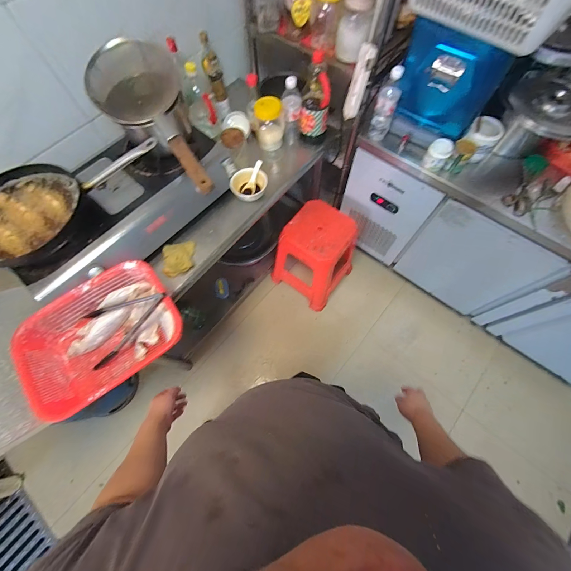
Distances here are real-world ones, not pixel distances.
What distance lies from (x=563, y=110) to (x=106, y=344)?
5.137 feet

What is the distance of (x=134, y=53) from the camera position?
2.495 ft

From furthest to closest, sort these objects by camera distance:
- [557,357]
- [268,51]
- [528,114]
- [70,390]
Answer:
[557,357], [268,51], [528,114], [70,390]

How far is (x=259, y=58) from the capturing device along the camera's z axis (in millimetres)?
1160

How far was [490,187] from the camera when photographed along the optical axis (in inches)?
42.42

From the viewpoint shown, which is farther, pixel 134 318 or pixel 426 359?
pixel 426 359

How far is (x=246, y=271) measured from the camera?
5.012ft

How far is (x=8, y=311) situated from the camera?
35.69 inches

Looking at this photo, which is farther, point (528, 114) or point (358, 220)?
point (358, 220)

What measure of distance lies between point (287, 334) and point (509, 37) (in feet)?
4.356

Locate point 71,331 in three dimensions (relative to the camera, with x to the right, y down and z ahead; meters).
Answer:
(-0.633, 0.136, 0.796)

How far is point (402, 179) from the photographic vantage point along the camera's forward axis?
1.048m

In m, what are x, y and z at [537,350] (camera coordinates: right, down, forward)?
(1.255, 0.325, 1.342)

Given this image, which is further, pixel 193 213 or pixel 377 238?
pixel 377 238

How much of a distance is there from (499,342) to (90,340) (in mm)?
1826

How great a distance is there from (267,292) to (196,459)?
1314 mm

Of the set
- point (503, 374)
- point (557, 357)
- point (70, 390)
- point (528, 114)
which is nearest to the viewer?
point (70, 390)

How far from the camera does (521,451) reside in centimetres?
135.5

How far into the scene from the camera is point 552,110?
0.852 meters

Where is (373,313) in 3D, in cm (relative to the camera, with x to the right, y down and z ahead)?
(50.4, 16.0, 153.8)

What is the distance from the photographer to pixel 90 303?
0.787 meters

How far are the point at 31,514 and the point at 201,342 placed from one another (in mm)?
1064

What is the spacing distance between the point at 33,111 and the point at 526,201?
5.090 ft
